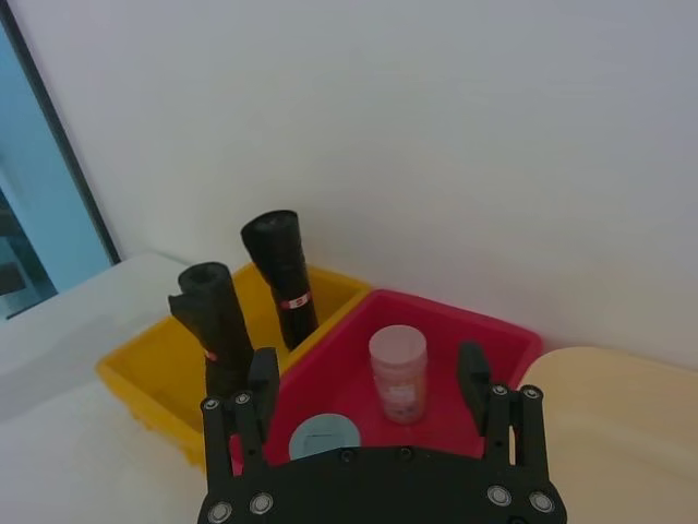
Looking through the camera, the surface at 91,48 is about 59 cm away.
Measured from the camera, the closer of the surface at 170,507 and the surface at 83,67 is the surface at 170,507.
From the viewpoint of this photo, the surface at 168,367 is 47 cm away.
